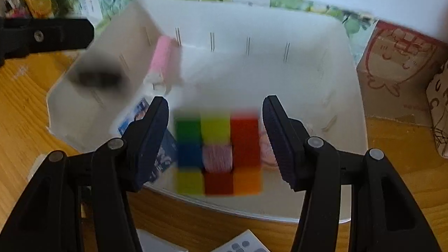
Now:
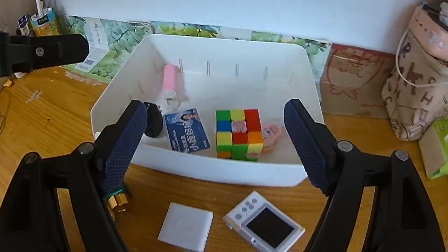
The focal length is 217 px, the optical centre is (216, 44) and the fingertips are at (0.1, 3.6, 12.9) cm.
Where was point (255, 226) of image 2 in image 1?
out of view
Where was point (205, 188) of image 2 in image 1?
[185, 211]
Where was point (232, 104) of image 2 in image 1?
[238, 92]
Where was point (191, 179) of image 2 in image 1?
[168, 196]
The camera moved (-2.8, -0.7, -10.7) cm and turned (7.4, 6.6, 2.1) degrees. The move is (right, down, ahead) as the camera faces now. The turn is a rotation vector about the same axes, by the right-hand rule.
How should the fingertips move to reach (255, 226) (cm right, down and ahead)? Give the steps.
Same point in image 1: out of view, so can't triangulate
Depth by eye ≈ 18.2 cm
Right of the camera ≈ 4.5 cm
Down from the camera ≈ 21.1 cm
From the fingertips = (right, down, depth) - fingertips = (4.5, 21.1, 18.2) - (0.1, 3.6, 12.9) = (4.4, 17.5, 5.3) cm
Would closing now pinch that exact spot? no
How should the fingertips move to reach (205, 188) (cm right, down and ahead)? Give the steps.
Same point in image 1: (185, 211)
Lens distortion: too large to triangulate
Depth by eye ≈ 25.1 cm
Right of the camera ≈ -1.5 cm
Down from the camera ≈ 19.8 cm
From the fingertips = (right, down, depth) - fingertips = (-1.5, 19.8, 25.1) - (0.1, 3.6, 12.9) = (-1.6, 16.2, 12.2) cm
Would closing now pinch that exact spot? no
